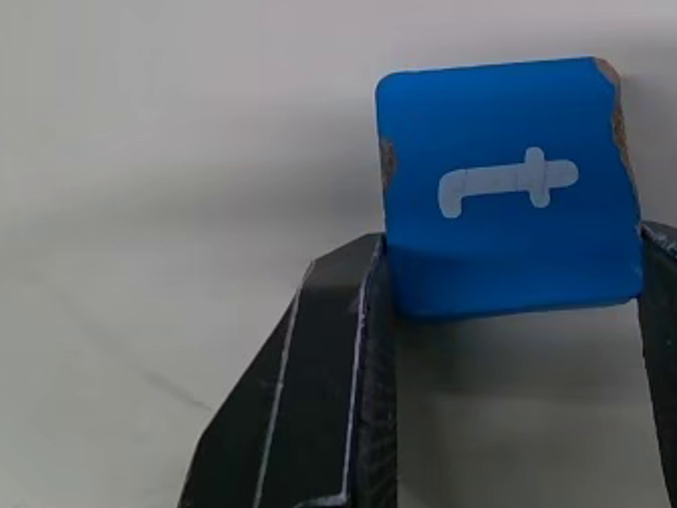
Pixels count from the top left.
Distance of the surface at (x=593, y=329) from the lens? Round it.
The depth of the surface at (x=593, y=329) is 0.10 meters.
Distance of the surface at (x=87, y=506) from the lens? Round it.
The depth of the surface at (x=87, y=506) is 0.10 meters.
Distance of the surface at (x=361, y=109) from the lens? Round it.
The depth of the surface at (x=361, y=109) is 0.11 meters.
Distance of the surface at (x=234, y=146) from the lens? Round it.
The depth of the surface at (x=234, y=146) is 0.11 meters.
